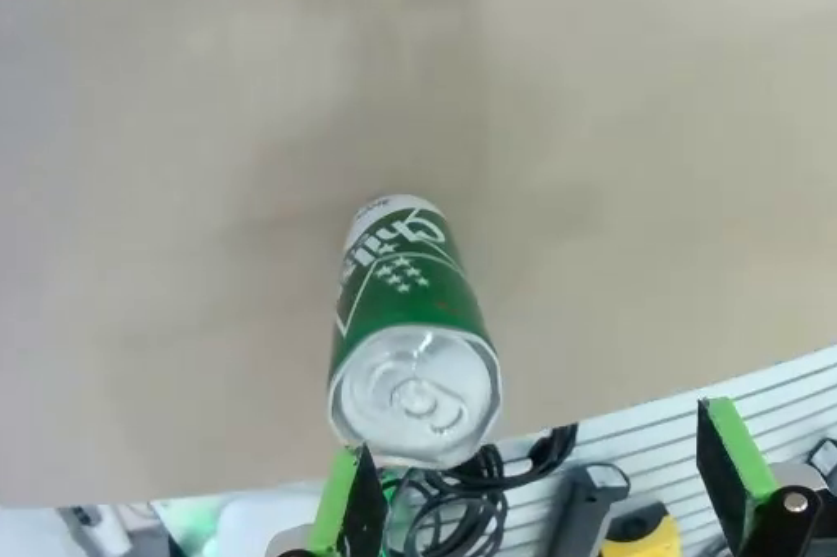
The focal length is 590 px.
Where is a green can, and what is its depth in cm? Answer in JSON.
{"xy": [412, 381], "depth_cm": 16.1}
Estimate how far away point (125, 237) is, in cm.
23.4
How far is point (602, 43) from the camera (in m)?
0.267
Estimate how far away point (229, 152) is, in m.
0.237
